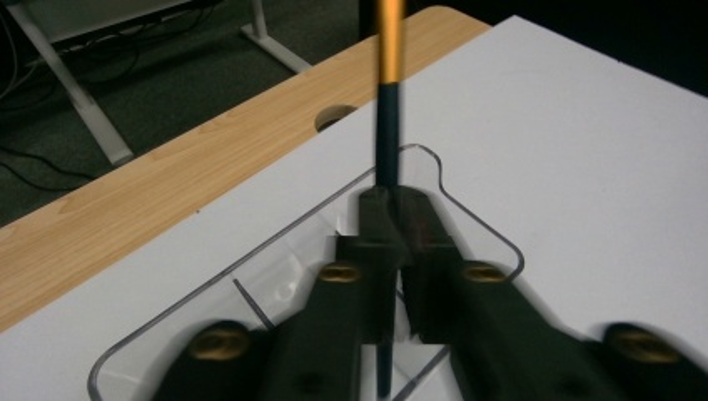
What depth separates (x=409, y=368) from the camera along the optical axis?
0.614 ft

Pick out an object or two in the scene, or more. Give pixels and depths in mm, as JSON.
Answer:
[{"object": "divider", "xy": [251, 303], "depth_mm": 207}, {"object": "pencil", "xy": [386, 117], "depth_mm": 94}]

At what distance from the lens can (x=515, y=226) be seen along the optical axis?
0.240 meters

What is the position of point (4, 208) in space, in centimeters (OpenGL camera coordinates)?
(-103.9, -2.1, -106.9)

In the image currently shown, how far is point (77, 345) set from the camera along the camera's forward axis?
0.637 feet

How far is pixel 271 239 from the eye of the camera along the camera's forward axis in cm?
22.9

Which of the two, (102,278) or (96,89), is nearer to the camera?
(102,278)

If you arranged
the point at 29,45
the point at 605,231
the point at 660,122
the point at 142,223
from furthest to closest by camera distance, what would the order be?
the point at 29,45
the point at 660,122
the point at 142,223
the point at 605,231

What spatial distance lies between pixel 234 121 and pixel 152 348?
0.203 meters

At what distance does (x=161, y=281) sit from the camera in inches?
8.52

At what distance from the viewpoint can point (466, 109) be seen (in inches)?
12.14

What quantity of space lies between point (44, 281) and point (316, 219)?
0.601 feet

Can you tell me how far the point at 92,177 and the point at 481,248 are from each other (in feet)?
4.248

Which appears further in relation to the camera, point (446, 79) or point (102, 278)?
point (446, 79)

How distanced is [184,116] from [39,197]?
50.4 centimetres

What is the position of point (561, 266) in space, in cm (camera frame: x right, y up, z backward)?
(12.9, -4.1, -22.3)

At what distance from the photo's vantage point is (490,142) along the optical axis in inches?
11.23

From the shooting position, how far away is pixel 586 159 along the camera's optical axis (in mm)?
276
